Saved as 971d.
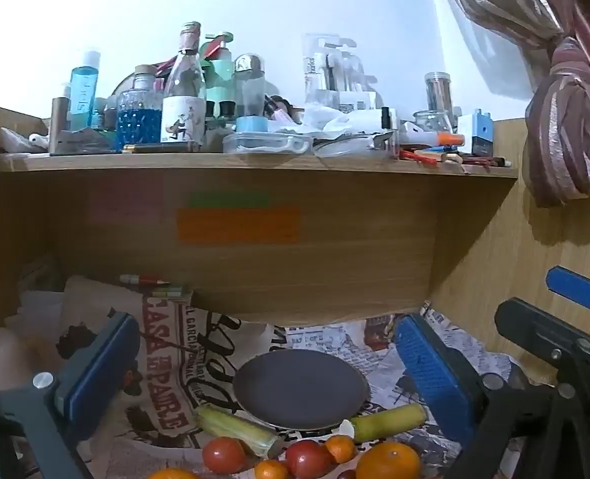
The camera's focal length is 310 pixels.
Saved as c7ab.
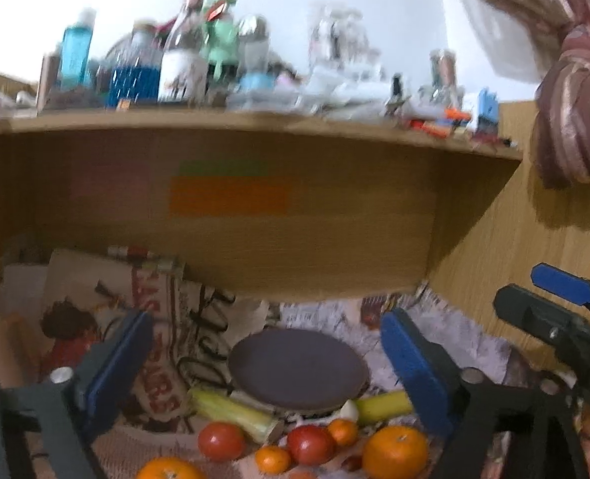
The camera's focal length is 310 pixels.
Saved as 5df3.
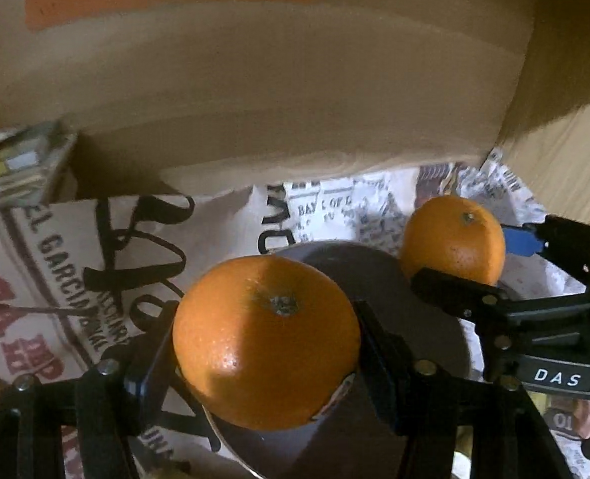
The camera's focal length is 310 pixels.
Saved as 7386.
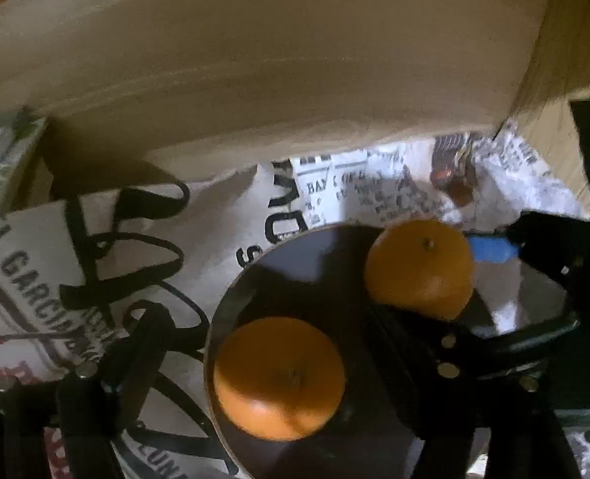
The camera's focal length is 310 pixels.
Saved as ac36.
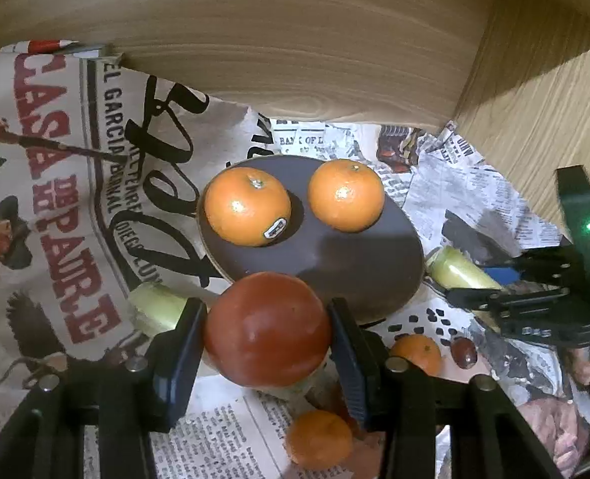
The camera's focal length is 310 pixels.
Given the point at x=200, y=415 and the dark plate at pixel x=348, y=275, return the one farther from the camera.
Of the point at x=200, y=415 and the dark plate at pixel x=348, y=275, the one with the larger depth is the dark plate at pixel x=348, y=275.
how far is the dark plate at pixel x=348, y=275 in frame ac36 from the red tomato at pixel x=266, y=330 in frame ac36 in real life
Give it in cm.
The red tomato at pixel x=266, y=330 in frame ac36 and the dark plate at pixel x=348, y=275 in frame ac36 sit about 15.0 cm from each other.
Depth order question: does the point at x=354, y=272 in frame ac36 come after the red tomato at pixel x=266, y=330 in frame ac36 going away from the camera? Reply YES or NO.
YES.
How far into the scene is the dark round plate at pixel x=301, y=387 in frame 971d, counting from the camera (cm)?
The depth of the dark round plate at pixel x=301, y=387 in frame 971d is 42.8 cm.
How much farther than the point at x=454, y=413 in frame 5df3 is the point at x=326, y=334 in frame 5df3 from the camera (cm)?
Along the depth axis, the point at x=326, y=334 in frame 5df3 lies beyond the point at x=454, y=413 in frame 5df3 by 2.8 cm.
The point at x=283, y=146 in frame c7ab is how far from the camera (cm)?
Measured from the camera, the point at x=283, y=146 in frame c7ab is 49.0 cm away.
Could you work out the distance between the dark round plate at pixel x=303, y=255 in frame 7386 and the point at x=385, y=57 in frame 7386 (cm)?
Taking depth into account, the dark round plate at pixel x=303, y=255 in frame 7386 and the point at x=385, y=57 in frame 7386 are 16.5 cm apart.
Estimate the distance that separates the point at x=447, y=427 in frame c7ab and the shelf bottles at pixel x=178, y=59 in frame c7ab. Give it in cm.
The straight-line distance between the point at x=447, y=427 in frame c7ab and the shelf bottles at pixel x=178, y=59 in frame c7ab is 33.1 cm.
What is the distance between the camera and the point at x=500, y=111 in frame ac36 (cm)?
The range from the camera to the point at x=500, y=111 in frame ac36 is 36.2 cm.
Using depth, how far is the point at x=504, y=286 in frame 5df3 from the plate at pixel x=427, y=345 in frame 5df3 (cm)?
A string stretched from the point at x=504, y=286 in frame 5df3 to the plate at pixel x=427, y=345 in frame 5df3 would measure 13.6 cm.
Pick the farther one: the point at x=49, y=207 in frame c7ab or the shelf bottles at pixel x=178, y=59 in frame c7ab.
Measured from the camera, the farther of the point at x=49, y=207 in frame c7ab and the shelf bottles at pixel x=178, y=59 in frame c7ab is the point at x=49, y=207 in frame c7ab.
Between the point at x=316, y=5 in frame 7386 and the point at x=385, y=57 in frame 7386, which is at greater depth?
Of the point at x=316, y=5 in frame 7386 and the point at x=385, y=57 in frame 7386, the camera is farther from the point at x=385, y=57 in frame 7386.
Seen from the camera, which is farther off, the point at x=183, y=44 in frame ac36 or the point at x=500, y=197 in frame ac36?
Of the point at x=183, y=44 in frame ac36 and the point at x=500, y=197 in frame ac36, the one with the larger depth is the point at x=500, y=197 in frame ac36.
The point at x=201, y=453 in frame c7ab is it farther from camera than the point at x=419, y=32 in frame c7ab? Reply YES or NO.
NO.
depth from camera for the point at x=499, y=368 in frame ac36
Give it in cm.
Measured from the camera, the point at x=499, y=368 in frame ac36 is 19.8 cm away.
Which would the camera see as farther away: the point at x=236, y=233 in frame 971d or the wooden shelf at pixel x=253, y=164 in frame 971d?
Of the two, the point at x=236, y=233 in frame 971d and the wooden shelf at pixel x=253, y=164 in frame 971d, the farther is the point at x=236, y=233 in frame 971d.
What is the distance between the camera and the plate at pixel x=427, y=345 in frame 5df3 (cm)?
Measured from the camera, the plate at pixel x=427, y=345 in frame 5df3 is 21.1 cm away.
